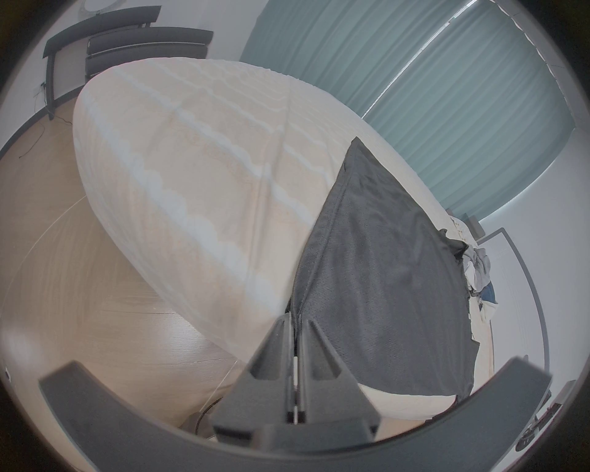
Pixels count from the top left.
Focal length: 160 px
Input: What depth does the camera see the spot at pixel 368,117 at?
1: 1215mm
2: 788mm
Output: 1
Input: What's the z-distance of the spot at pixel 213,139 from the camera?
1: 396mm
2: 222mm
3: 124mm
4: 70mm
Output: 3
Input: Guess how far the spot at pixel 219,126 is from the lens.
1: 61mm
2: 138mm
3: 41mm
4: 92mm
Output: 2
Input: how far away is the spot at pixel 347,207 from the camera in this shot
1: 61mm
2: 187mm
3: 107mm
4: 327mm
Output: 2
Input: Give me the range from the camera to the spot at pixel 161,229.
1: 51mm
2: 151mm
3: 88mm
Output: 3
